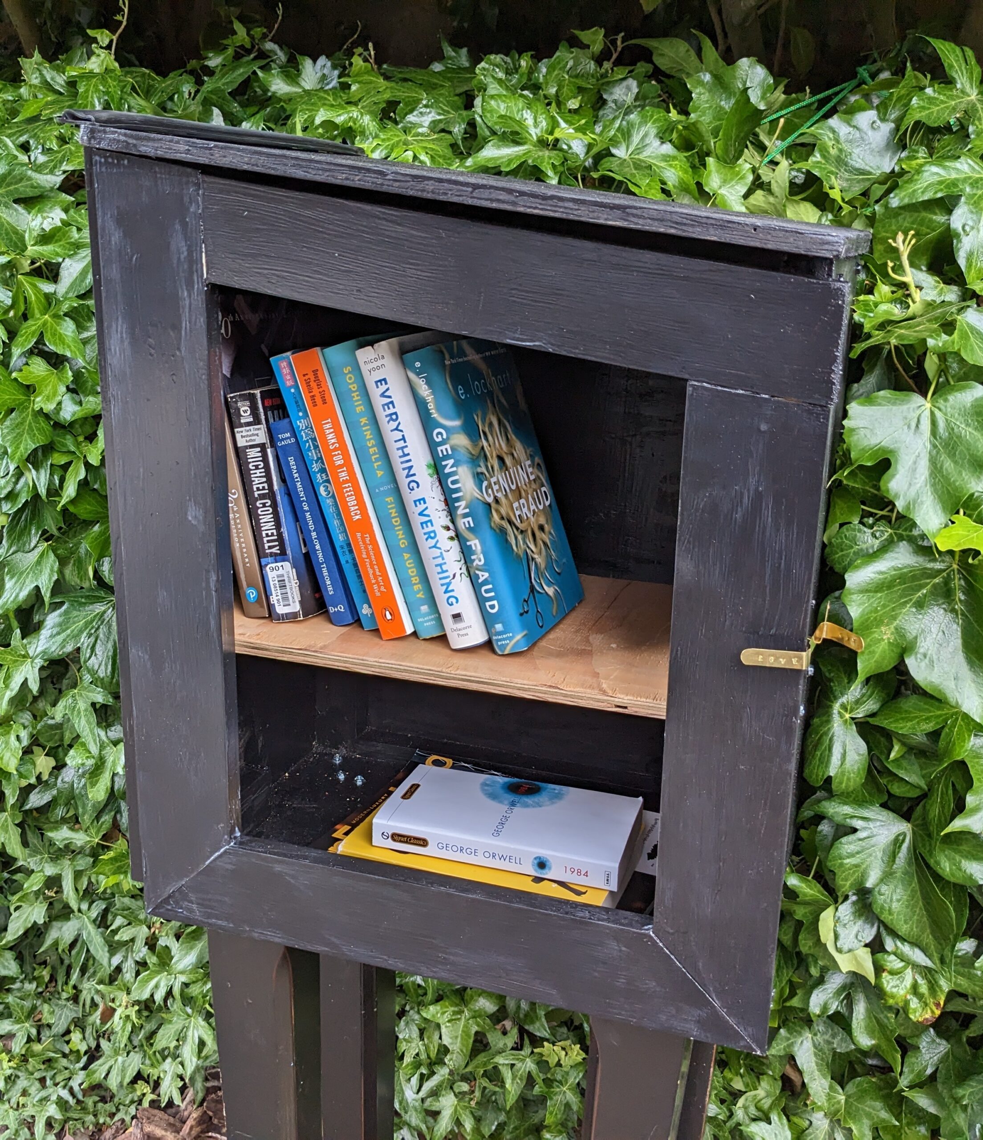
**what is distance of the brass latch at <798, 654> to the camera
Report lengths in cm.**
87.7

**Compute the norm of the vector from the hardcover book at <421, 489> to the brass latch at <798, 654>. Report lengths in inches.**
11.3

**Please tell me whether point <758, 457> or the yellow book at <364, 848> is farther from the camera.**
yellow book at <364, 848>

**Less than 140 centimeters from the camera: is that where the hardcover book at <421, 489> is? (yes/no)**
yes

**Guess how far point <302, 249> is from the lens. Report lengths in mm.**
892

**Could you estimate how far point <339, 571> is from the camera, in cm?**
106.6

